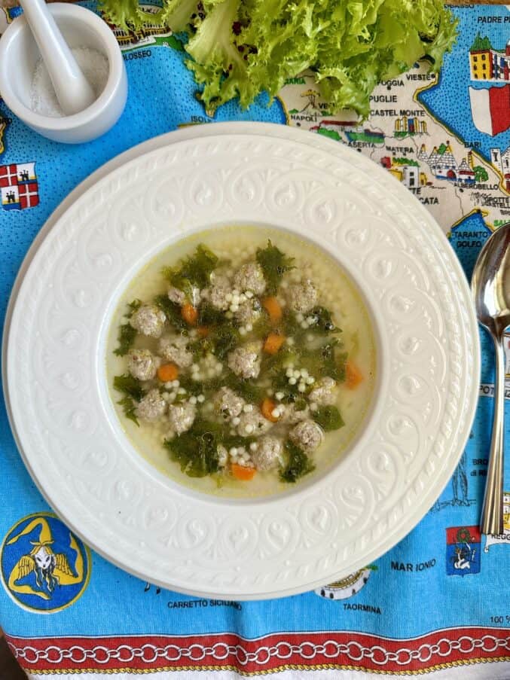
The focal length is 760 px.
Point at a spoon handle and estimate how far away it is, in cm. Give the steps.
Position in the image: (496, 453)
Endpoints: (492, 533), (499, 337)
Size in pixels = √((499 − 492)² + (533 − 337)²) = 196 px
True size ≈ 11.2 cm
Depth = focal length × true size ÷ size in pixels = 760 × 11.2 ÷ 196 = 43.4 cm
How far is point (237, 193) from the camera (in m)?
0.408
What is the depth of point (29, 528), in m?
0.439
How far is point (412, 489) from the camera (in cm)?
40.2
